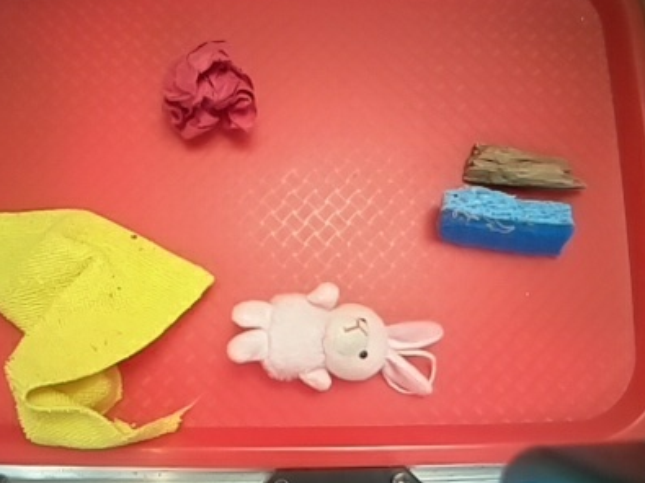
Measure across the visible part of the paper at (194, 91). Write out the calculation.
Real size ≈ 5.0 cm
Opposite edges: (162, 97), (252, 83)
Apparent size = √((252 − 162)² + (97 − 83)²) = 91 px
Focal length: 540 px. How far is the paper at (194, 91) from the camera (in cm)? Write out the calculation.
Depth = focal length × real size ÷ apparent size = 540 × 5.0 ÷ 91 = 29.7 cm
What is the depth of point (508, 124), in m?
0.306
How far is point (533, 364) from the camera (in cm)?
29.3
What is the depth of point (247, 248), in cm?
29.4
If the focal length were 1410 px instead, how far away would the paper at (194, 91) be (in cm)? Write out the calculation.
Depth = focal length × real size ÷ apparent size = 1410 × 5.0 ÷ 91 = 77.5 cm
